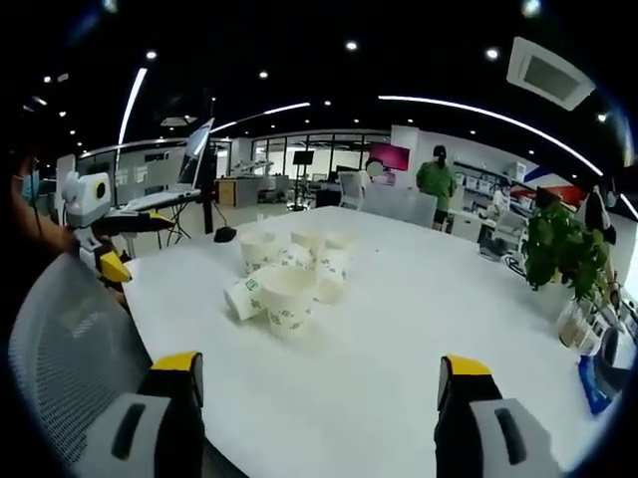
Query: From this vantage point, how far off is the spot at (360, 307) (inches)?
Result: Approximately 14.1 inches.
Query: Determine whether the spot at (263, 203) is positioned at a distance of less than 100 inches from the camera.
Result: no
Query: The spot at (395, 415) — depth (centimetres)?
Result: About 16.7 centimetres from the camera.
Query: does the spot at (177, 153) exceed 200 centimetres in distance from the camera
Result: yes
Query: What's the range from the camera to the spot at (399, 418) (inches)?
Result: It's 6.4 inches away.
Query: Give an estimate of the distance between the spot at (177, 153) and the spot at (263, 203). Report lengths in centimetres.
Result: That's roughly 320.9 centimetres.
